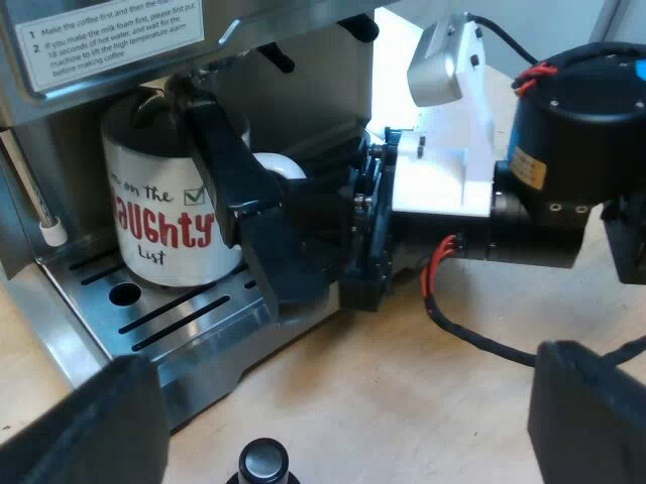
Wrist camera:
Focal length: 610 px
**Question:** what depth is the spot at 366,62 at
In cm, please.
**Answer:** 49.1cm

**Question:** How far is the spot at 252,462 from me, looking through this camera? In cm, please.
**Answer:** 30.1cm

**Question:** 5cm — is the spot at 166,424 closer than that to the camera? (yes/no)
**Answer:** No

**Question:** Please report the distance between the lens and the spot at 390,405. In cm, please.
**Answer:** 40.6cm

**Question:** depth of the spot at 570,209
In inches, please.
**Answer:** 11.7in

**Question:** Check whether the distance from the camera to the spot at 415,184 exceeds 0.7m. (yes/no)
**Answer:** No

